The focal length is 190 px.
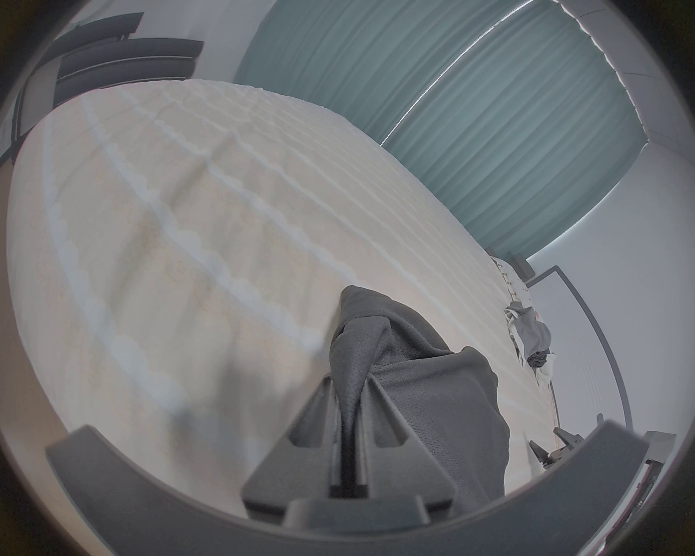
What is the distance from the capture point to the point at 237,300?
0.357 ft

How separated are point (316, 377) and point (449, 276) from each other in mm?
342

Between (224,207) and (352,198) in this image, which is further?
(352,198)

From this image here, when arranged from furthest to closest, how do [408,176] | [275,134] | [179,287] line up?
[408,176], [275,134], [179,287]

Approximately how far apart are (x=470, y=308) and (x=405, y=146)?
4.642ft

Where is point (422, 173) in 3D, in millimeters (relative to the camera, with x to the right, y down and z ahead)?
(607, -837, 1321)

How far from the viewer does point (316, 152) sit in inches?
12.35

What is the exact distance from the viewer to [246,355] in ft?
0.312

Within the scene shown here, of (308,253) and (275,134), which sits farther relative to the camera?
(275,134)

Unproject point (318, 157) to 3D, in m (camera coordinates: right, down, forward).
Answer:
(-0.050, -0.217, 0.302)

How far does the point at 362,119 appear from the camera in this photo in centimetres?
119.3

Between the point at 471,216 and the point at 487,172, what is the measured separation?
1.299 ft

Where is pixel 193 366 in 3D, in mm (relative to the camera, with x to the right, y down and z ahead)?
(-79, 46, 75)

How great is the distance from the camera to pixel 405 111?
1.066 metres

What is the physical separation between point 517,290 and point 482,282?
0.740 meters

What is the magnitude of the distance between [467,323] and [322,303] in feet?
0.933

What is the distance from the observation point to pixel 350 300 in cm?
14.2

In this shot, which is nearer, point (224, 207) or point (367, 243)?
point (224, 207)

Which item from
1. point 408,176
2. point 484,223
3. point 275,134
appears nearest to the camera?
point 275,134

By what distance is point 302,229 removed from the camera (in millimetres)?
177

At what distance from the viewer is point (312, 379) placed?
11.0 centimetres

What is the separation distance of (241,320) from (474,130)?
173.2cm

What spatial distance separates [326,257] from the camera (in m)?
0.177
